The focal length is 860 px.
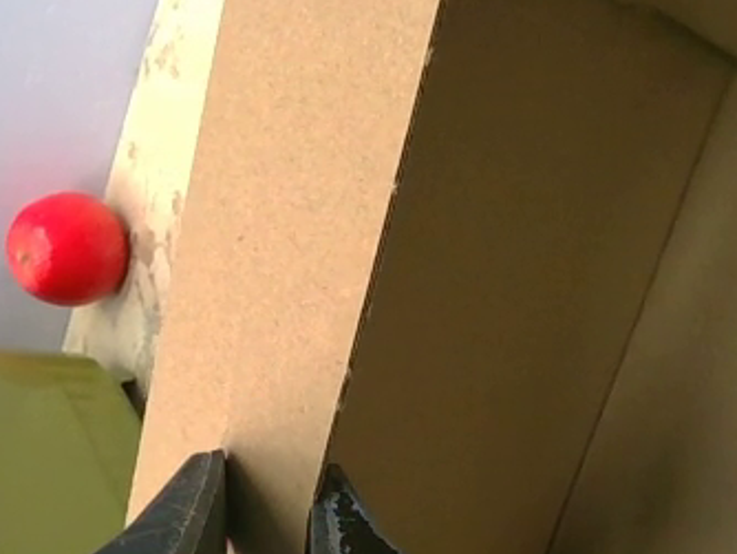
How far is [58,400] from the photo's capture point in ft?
1.623

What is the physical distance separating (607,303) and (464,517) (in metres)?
0.082

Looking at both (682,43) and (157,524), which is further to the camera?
(682,43)

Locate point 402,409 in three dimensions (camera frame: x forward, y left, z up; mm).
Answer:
(231, -9, -36)

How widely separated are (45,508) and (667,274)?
306mm

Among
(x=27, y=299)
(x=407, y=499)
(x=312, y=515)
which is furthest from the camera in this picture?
(x=27, y=299)

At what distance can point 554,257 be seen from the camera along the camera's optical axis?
0.253m

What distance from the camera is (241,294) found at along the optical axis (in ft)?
0.467

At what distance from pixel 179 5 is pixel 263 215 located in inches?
17.98

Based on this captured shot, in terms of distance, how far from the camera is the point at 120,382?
56.0 centimetres

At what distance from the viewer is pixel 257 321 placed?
0.454 ft

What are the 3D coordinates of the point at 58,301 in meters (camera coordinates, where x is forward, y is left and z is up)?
(0.567, 0.209, -0.016)

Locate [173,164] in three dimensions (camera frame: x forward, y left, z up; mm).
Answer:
(546, 125, 71)

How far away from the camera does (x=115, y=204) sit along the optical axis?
1.999 feet

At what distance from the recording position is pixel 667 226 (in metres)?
0.286

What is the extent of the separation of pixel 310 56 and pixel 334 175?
0.065 ft

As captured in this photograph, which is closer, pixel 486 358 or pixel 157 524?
pixel 157 524

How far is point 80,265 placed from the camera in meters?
0.555

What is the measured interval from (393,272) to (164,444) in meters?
0.077

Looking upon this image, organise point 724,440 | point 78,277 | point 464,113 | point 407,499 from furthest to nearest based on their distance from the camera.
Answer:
point 78,277, point 724,440, point 407,499, point 464,113

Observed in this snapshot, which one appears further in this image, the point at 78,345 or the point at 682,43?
the point at 78,345

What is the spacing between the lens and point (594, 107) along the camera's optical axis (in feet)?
0.792
